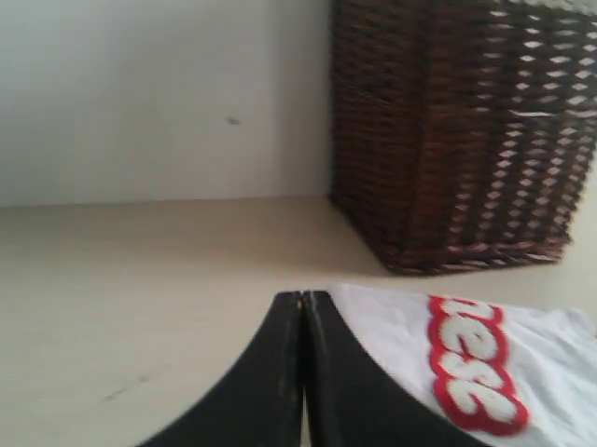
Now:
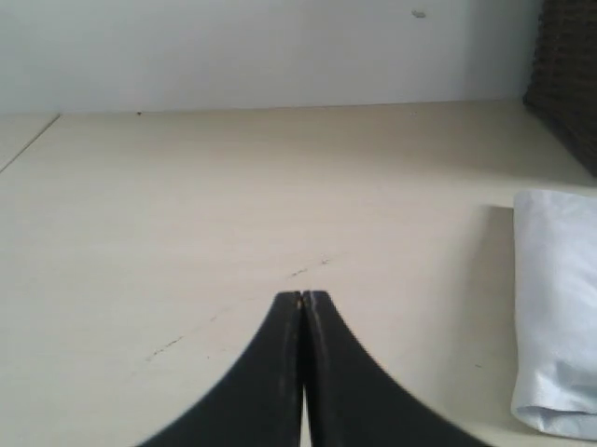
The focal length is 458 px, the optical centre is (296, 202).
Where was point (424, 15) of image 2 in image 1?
[239, 121]
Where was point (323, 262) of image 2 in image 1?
[141, 379]
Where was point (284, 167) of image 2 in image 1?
[101, 273]
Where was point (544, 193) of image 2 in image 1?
[343, 287]
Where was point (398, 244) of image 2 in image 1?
[220, 348]
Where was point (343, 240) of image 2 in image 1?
[164, 351]
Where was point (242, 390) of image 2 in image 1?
on the gripper
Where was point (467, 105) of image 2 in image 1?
[283, 202]
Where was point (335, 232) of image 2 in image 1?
[155, 343]
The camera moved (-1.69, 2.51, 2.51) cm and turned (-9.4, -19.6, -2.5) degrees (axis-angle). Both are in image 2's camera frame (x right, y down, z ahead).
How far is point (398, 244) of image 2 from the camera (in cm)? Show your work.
In image 1: (220, 348)
Lens distortion: small
Corrected for the turn = (220, 348) rotated by (9.4, 19.6, 2.5) degrees = (374, 268)
Shift in x = 374 - 398 = -24 px
Pixels from centre = 374 - 296 = 78 px
Depth = (focal length × move right - pixels from centre × move ahead) / shift = (458 × (-1.69) - 78 × 2.51) / (-24) = (-774.02 - 195.78) / (-24) = -969.8 / (-24) = 40.4 cm
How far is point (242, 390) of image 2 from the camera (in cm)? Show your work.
In image 1: it moves with the camera, so can't triangulate
Estimated depth ≈ 7.3 cm
